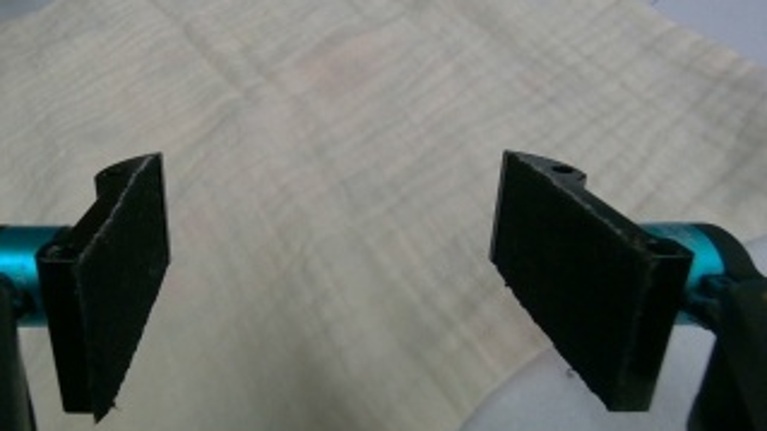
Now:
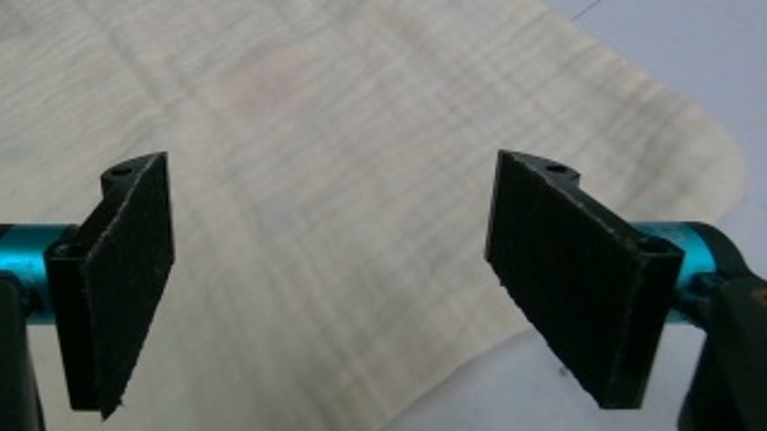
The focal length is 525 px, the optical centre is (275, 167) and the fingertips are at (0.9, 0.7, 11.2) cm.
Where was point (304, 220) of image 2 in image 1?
[393, 194]
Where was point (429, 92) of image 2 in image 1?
[510, 74]
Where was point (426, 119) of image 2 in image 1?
[510, 98]
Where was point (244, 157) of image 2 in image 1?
[328, 136]
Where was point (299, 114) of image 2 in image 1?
[380, 96]
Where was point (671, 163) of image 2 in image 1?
out of view
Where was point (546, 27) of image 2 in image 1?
[625, 12]
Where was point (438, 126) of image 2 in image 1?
[523, 105]
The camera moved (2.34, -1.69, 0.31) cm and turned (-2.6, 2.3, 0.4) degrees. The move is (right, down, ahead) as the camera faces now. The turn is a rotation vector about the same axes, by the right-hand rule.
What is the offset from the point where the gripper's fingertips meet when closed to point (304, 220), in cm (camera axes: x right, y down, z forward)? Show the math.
Same point in image 1: (393, 194)
Lens distortion: small
Corrected for the turn = (393, 194) rotated by (2.6, -2.3, -0.4) degrees = (371, 169)
Parallax in x = 371 - 304 = 67 px
Pixels from centre = 371 - 275 = 96 px
Depth = (focal length * move right - pixels from centre * move ahead) / parallax = (525 * 2.34 - 96 * 0.31) / 67 = (1228.5 - 29.76) / 67 = 1198.74 / 67 = 17.9 cm
Right of the camera = (x - centre x) * depth / focal length = (304 - 275) * 17.9 / 525 = 1.0 cm
Down from the camera = (y - centre y) * depth / focal length = (220 - 167) * 17.9 / 525 = 1.8 cm
From the fingertips = (right, down, depth) - fingertips = (1.0, 1.8, 17.9) - (0.9, 0.7, 11.2) = (0.1, 1.1, 6.7) cm
Between the fingers? no
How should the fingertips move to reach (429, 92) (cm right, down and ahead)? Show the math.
Same point in image 1: (510, 74)
Lens distortion: small
Corrected for the turn = (510, 74) rotated by (2.6, -2.3, -0.4) degrees = (486, 49)
Parallax in x = 486 - 429 = 57 px
Pixels from centre = 486 - 275 = 211 px
Depth = (focal length * move right - pixels from centre * move ahead) / parallax = (525 * 2.34 - 211 * 0.31) / 57 = (1228.5 - 65.41) / 57 = 1163.09 / 57 = 20.4 cm
Right of the camera = (x - centre x) * depth / focal length = (429 - 275) * 20.4 / 525 = 6.0 cm
Down from the camera = (y - centre y) * depth / focal length = (92 - 167) * 20.4 / 525 = -2.9 cm
From the fingertips = (right, down, depth) - fingertips = (6.0, -2.9, 20.4) - (0.9, 0.7, 11.2) = (5.1, -3.6, 9.2) cm
Between the fingers? no
